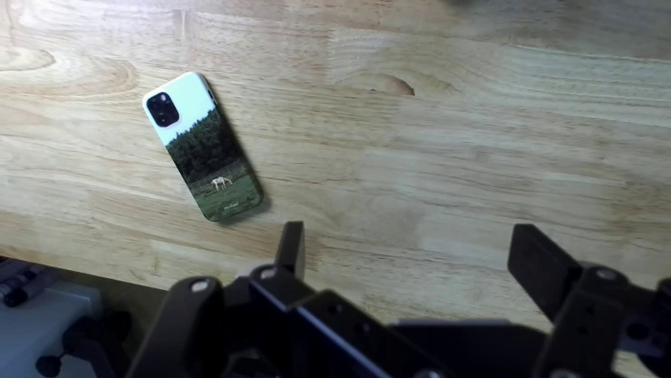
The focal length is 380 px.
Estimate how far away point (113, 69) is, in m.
0.394
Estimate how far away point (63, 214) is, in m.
0.473
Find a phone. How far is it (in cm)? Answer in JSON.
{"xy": [204, 147], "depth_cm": 39.5}
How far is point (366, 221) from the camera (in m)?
0.401
